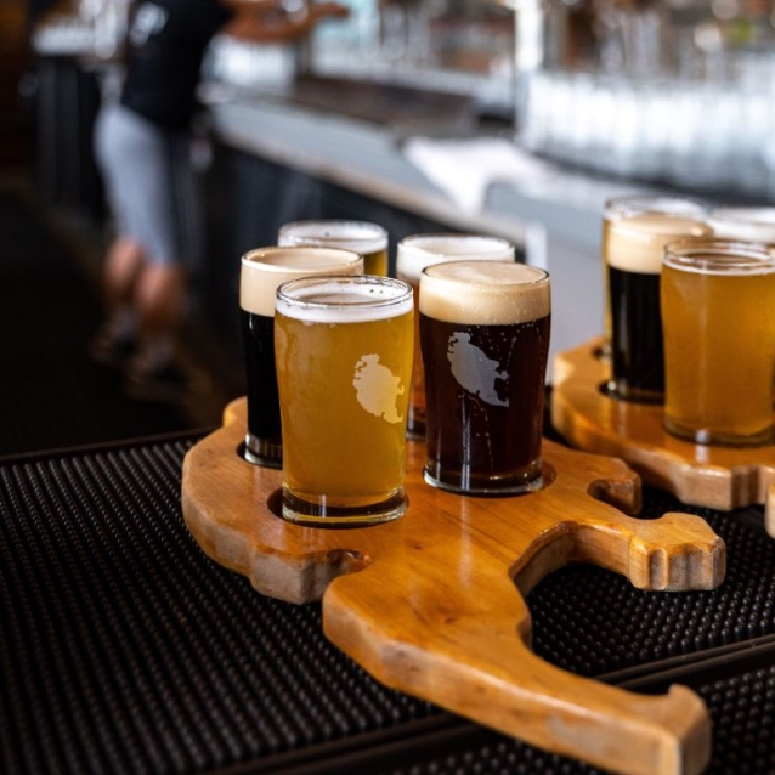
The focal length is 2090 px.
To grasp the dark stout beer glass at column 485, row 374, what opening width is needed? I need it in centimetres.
5.5 cm

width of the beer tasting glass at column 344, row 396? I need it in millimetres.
It's about 58 mm across.

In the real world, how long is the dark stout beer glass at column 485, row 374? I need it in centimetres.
Best guess, 10.8 cm.

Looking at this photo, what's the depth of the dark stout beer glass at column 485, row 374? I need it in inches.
Depth: 38.6 in.

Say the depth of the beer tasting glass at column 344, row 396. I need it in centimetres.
Approximately 95.3 cm.

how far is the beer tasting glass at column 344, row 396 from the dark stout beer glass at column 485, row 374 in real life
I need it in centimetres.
approx 6.8 cm

